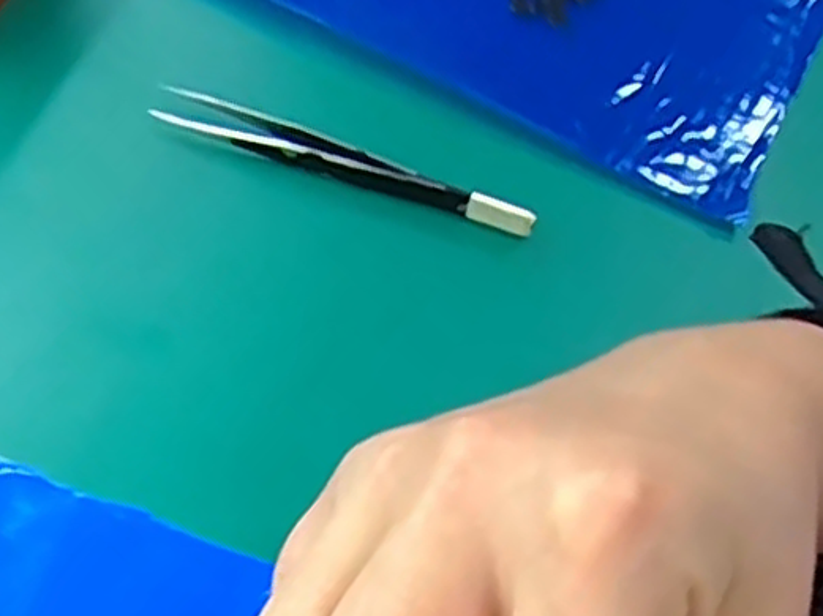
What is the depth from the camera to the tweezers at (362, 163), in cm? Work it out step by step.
Edge pixels: (154, 111), (531, 232)
Physical size across the line of sight ≈ 12.8 cm
Size in pixels = √((531 − 154)² + (232 − 111)²) = 396 px
Focal length ≈ 980 px
Depth = focal length × physical size / size in pixels = 980 × 12.8 / 396 = 31.7 cm
